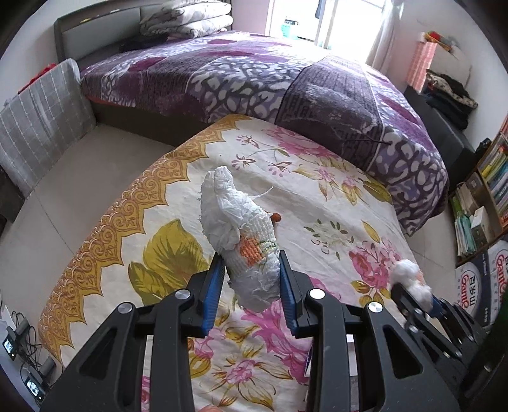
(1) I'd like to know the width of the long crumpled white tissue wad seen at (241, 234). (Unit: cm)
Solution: 3.5 cm.
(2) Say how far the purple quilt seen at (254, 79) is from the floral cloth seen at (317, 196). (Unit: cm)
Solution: 35.5 cm.
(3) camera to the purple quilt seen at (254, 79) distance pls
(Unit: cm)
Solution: 43.2 cm.
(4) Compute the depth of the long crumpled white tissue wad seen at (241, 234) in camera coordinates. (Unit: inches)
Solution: 4.0 in.
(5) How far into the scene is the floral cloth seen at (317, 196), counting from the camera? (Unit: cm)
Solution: 32.2 cm.
